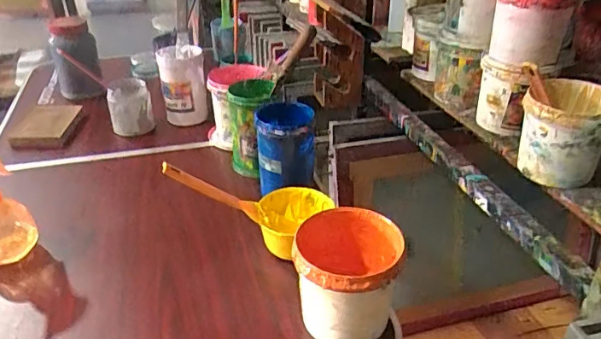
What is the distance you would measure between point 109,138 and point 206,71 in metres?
0.29

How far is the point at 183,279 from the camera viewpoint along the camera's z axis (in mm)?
689

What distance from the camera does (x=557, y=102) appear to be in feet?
2.41

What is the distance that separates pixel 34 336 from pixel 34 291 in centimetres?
8.8

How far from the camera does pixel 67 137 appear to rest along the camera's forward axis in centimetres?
113.6

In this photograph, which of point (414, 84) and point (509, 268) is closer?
point (414, 84)

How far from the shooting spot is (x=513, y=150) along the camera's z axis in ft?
2.54

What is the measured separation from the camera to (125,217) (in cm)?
84.2

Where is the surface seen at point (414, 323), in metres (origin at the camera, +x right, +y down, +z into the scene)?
(0.284, 0.383, 1.214)

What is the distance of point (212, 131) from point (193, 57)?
0.16 m

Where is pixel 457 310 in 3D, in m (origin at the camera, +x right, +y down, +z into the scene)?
(0.430, 0.386, 1.335)

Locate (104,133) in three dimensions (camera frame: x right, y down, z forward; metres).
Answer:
(-0.438, -0.080, 1.112)

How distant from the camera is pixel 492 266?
1264 mm

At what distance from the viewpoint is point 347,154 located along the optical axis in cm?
109.5

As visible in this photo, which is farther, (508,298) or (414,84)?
(508,298)

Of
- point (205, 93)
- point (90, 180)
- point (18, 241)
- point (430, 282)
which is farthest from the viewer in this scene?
point (430, 282)

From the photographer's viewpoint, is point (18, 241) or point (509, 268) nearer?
point (18, 241)

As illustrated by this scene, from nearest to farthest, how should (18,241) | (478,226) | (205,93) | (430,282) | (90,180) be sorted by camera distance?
(18,241) → (90,180) → (205,93) → (478,226) → (430,282)

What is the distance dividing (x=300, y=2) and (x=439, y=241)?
2.683 ft

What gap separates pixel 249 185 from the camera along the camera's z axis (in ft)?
3.00

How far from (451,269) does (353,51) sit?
64.7cm

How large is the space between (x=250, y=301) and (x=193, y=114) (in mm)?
510

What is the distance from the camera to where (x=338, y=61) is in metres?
1.12
